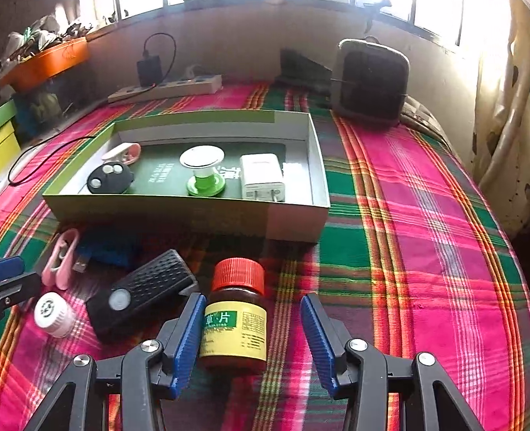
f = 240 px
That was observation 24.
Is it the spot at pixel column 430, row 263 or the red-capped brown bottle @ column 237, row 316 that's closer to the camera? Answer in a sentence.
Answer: For the spot at pixel column 430, row 263 versus the red-capped brown bottle @ column 237, row 316, closer to the camera is the red-capped brown bottle @ column 237, row 316.
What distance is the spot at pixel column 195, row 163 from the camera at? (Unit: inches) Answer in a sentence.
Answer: The camera is separated from the spot at pixel column 195, row 163 by 6.8 inches.
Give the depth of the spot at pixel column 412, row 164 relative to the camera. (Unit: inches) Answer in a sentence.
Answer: The spot at pixel column 412, row 164 lies at roughly 10.1 inches from the camera.
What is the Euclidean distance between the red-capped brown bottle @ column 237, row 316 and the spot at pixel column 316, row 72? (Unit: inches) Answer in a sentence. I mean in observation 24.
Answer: The estimated distance from the spot at pixel column 316, row 72 to the red-capped brown bottle @ column 237, row 316 is 18.7 inches.
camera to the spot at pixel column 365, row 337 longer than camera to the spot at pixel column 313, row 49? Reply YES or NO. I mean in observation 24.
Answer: NO
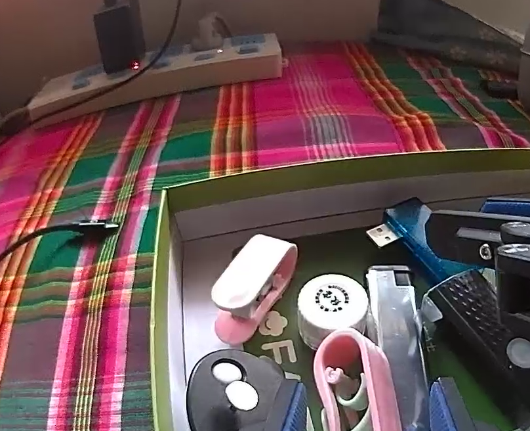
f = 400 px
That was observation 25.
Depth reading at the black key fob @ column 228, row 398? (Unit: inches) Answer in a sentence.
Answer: The black key fob @ column 228, row 398 sits 4.6 inches from the camera.
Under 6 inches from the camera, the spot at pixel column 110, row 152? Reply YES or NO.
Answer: NO
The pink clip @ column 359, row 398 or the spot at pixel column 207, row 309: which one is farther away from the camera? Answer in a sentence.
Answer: Between the spot at pixel column 207, row 309 and the pink clip @ column 359, row 398, the one that lies farther from the camera is the spot at pixel column 207, row 309.
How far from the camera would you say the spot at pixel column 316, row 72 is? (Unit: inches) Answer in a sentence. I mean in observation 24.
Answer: Relative to the camera, the spot at pixel column 316, row 72 sits at a depth of 16.4 inches.
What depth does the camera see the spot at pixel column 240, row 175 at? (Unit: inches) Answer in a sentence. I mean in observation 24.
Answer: The depth at the spot at pixel column 240, row 175 is 7.6 inches.
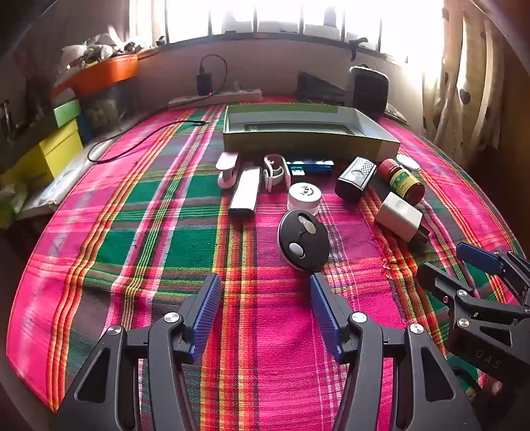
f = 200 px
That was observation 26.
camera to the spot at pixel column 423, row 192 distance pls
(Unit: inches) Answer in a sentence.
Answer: The spot at pixel column 423, row 192 is at a depth of 6.6 inches.
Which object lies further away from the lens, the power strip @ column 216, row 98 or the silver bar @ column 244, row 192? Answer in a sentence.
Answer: Looking at the power strip @ column 216, row 98 and the silver bar @ column 244, row 192, the one further back is the power strip.
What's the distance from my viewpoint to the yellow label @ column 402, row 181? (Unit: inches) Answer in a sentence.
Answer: The depth of the yellow label @ column 402, row 181 is 6.7 inches.
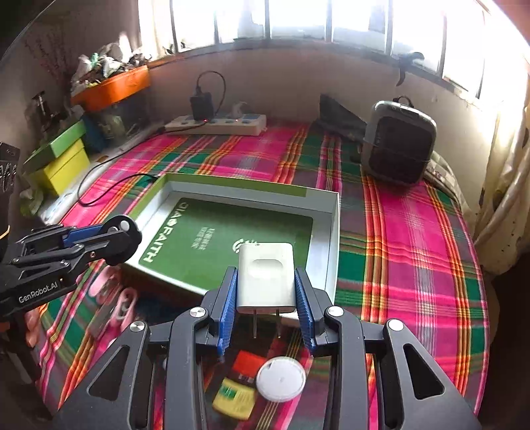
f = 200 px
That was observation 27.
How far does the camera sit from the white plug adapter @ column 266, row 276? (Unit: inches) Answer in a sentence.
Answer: The white plug adapter @ column 266, row 276 sits 4.1 inches from the camera.
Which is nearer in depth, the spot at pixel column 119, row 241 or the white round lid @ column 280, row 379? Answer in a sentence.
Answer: Measured from the camera, the closer of the spot at pixel column 119, row 241 and the white round lid @ column 280, row 379 is the white round lid @ column 280, row 379.
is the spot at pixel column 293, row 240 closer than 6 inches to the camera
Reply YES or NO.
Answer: NO
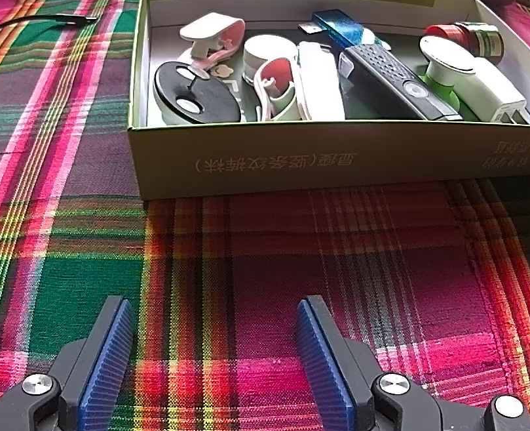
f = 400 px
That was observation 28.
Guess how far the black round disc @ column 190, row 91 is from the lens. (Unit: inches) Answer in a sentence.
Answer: Looking through the camera, the black round disc @ column 190, row 91 is about 6.2 inches away.
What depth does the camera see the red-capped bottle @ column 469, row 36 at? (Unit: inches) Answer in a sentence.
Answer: The camera's distance to the red-capped bottle @ column 469, row 36 comes out to 8.2 inches.
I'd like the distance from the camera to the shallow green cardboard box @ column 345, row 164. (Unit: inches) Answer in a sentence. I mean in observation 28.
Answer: The shallow green cardboard box @ column 345, row 164 appears at a camera distance of 5.8 inches.
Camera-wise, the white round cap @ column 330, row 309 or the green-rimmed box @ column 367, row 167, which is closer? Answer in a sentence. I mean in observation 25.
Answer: The white round cap @ column 330, row 309 and the green-rimmed box @ column 367, row 167 differ in depth, and the closer of them is the white round cap.
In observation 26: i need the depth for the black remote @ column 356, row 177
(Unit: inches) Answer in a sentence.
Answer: The black remote @ column 356, row 177 appears at a camera distance of 6.8 inches.
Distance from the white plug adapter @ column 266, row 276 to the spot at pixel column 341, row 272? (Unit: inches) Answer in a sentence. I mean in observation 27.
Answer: The vector from the spot at pixel column 341, row 272 to the white plug adapter @ column 266, row 276 has a length of 4.9 inches.
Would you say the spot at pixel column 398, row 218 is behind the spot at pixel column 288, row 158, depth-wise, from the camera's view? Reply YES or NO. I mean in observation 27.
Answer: NO
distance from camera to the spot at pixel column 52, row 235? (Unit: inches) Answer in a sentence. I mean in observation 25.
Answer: The distance from the camera to the spot at pixel column 52, row 235 is 8.9 inches.
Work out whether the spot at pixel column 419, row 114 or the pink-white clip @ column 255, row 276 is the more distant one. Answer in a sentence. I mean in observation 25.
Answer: Comparing how far the spot at pixel column 419, row 114 and the pink-white clip @ column 255, row 276 are from the camera, the farther is the spot at pixel column 419, row 114.
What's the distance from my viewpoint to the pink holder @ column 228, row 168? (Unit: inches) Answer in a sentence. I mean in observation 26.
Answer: The pink holder @ column 228, row 168 is at a depth of 6.9 inches.
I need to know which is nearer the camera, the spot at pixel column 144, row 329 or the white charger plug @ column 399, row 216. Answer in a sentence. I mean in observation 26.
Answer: For the spot at pixel column 144, row 329 versus the white charger plug @ column 399, row 216, closer to the camera is the spot at pixel column 144, row 329.
